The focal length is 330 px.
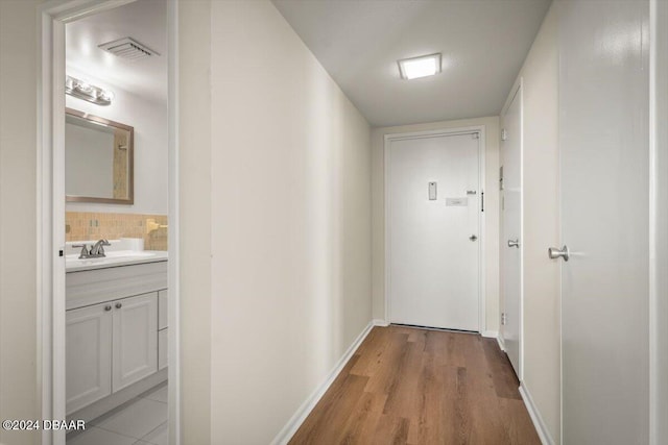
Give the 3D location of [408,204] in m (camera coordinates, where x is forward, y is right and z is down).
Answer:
(3.64, 0.83, -0.20)

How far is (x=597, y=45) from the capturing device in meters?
1.04

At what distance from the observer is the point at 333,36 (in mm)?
1928

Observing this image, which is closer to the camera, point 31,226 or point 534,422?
point 31,226

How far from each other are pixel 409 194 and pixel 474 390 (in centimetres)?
203

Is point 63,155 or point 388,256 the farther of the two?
point 388,256

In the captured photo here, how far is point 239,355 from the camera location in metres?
1.36

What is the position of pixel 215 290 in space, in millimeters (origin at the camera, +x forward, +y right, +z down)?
(1222, -444, 254)

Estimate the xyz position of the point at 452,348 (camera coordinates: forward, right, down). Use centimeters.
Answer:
(301, 109, 117)

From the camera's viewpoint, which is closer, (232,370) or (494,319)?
(232,370)

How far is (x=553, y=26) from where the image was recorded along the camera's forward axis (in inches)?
62.8

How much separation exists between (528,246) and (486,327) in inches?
66.0

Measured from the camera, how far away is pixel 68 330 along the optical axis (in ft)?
5.69

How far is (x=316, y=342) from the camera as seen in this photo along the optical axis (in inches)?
85.4

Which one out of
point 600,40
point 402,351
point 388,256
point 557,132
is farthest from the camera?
point 388,256

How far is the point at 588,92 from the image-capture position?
1107 mm

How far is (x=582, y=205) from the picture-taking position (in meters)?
1.14

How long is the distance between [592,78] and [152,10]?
6.74ft

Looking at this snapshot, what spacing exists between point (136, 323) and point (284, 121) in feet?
5.30

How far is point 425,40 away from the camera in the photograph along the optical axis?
1986 millimetres

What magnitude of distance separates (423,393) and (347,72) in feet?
7.63

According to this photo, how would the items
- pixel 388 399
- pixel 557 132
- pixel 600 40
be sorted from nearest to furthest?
pixel 600 40, pixel 557 132, pixel 388 399

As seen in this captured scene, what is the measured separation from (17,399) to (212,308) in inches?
32.2
